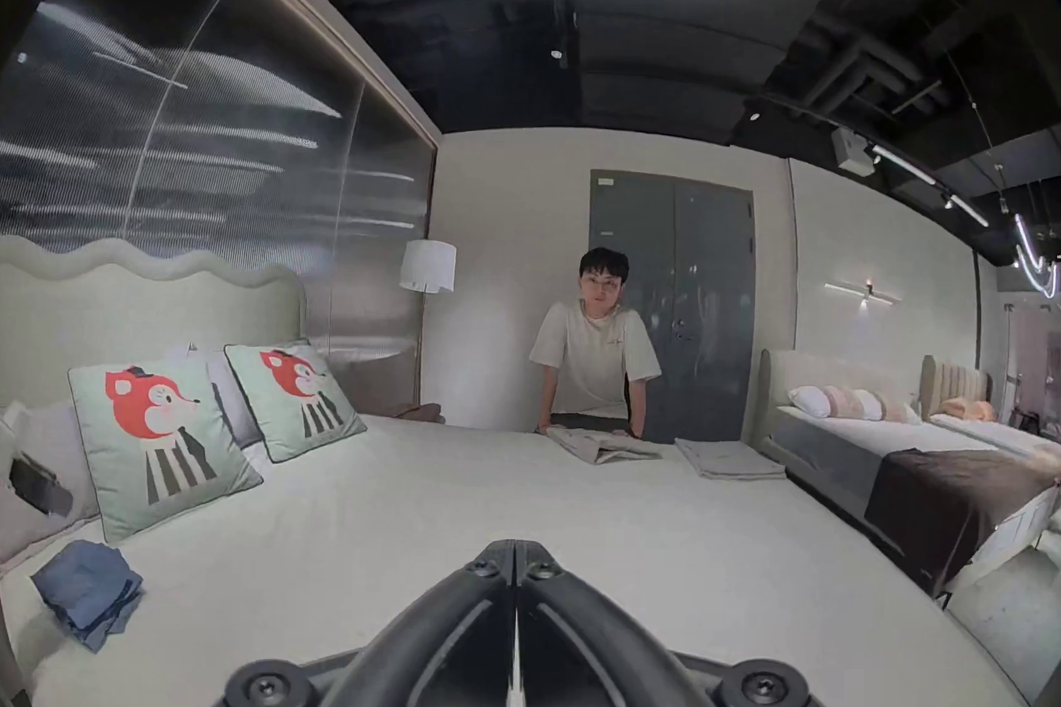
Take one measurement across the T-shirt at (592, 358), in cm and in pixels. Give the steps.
Actual span ≈ 53.0 cm
Endpoints: (530, 352), (659, 366)
Apparent span = √((659 − 530)² + (366 − 352)²) = 130 px
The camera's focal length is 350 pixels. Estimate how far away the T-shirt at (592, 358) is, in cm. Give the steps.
Distance from the camera = focal length × actual span ÷ apparent span = 350 × 53.0 ÷ 130 = 142.7 cm
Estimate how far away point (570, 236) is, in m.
2.643
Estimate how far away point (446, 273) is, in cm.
215.2
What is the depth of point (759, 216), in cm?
237.3
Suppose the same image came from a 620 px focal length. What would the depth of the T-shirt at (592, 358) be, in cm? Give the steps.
Distance from the camera = focal length × actual span ÷ apparent span = 620 × 53.0 ÷ 130 = 252.8 cm
